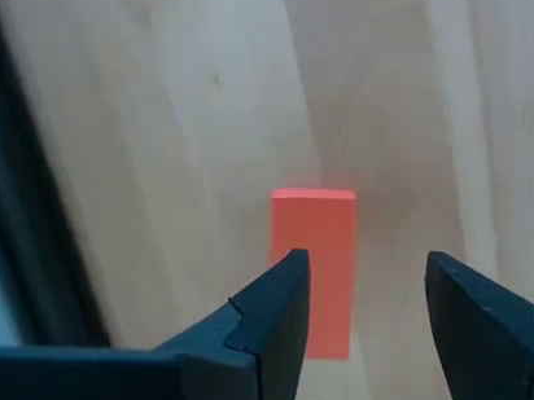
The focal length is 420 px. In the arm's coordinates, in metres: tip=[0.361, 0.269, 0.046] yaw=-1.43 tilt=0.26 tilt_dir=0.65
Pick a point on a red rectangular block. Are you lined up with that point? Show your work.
Red rectangular block: pixel (311, 216)
Where the gripper would land: (375, 233)
Error right in the picture ≈ -0.021 m
Error up in the picture ≈ 0.008 m
Picture right, in the arm's axes = (cos(yaw), sin(yaw)) = (cos(-1.43), sin(-1.43)) = (0.140, -0.990)
Picture up, in the arm's axes = (-sin(yaw), cos(yaw)) = (0.990, 0.140)
Move = error right × picture right + error up × picture up = -0.021 × (0.140, -0.990) + 0.008 × (0.990, 0.140) = (0.005, 0.022) m
New position = tip + move = (0.361, 0.269) + (0.005, 0.022) = (0.366, 0.291) m
Distance to move = √(0.005² + 0.022²) = 0.023 m
Lined up (within 0.02 m)? 0.023 ≥ 0.02, so no
